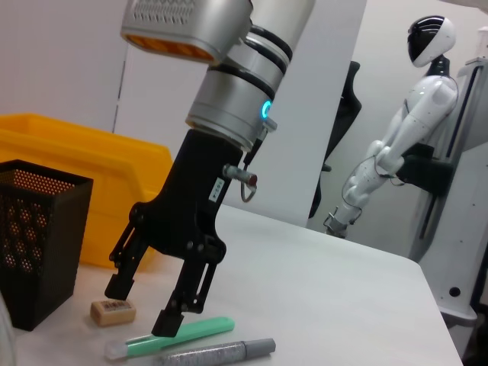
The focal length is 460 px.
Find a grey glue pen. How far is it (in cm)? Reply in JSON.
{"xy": [216, 352], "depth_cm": 36.7}
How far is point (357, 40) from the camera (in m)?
2.32
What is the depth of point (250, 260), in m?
0.60
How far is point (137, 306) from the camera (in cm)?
42.6
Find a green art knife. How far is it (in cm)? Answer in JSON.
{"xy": [183, 335], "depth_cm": 37.8}
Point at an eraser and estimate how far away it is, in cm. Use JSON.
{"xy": [112, 313], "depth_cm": 38.5}
